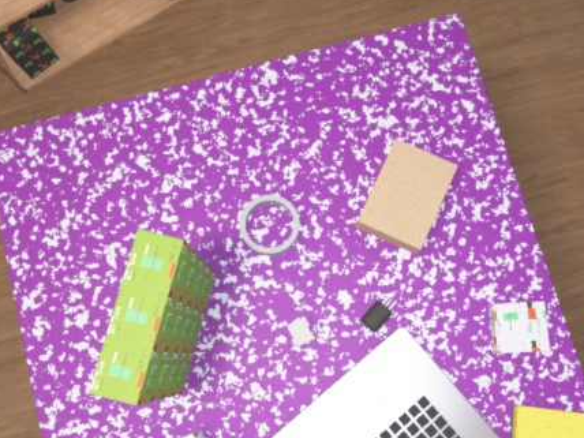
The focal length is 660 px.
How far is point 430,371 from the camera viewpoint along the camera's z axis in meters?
1.00

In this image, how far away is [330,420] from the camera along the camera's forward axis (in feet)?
3.23

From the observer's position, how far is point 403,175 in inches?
40.35

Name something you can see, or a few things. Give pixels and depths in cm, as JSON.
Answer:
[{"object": "plug", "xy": [377, 315], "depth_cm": 100.2}, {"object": "sponge", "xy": [550, 433], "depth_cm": 95.9}, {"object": "box", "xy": [519, 328], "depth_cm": 99.3}]

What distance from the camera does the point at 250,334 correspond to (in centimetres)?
102.5

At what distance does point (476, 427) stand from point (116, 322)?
56.1 centimetres

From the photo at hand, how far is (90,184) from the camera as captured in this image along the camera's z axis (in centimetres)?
108.0

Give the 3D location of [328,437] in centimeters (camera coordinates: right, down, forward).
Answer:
(5.4, 32.6, 97.9)

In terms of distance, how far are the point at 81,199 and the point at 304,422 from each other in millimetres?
500

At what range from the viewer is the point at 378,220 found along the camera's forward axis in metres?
1.01

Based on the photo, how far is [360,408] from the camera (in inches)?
38.85

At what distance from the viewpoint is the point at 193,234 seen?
3.478 feet

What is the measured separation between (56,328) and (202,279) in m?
0.27

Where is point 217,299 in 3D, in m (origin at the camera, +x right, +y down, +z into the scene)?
(-0.117, 0.126, 1.037)

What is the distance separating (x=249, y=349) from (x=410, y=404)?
258 millimetres
